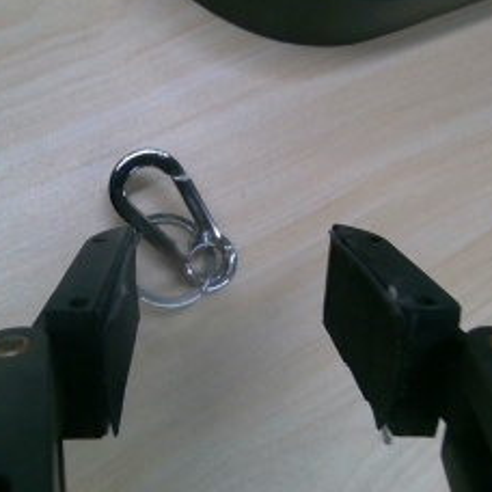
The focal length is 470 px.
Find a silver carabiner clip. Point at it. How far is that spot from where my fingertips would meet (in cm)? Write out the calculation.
Where the fingertips would meet: pixel (227, 264), depth ≈ 11.4 cm
Silver carabiner clip: pixel (212, 247), depth ≈ 14.8 cm
Forward = object depth − fingertip depth = 14.8 − 11.4 = 3.4 cm
Right of the fingertips ≈ -0.2 cm
Down from the fingertips ≈ -0.3 cm
Straight-line distance = √(forward² + right² + down²) = √(3.4² + (-0.2)² + (-0.3)²) = 3.4 cm
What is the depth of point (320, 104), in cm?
17.0
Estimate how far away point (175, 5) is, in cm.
16.0
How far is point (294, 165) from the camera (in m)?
0.163
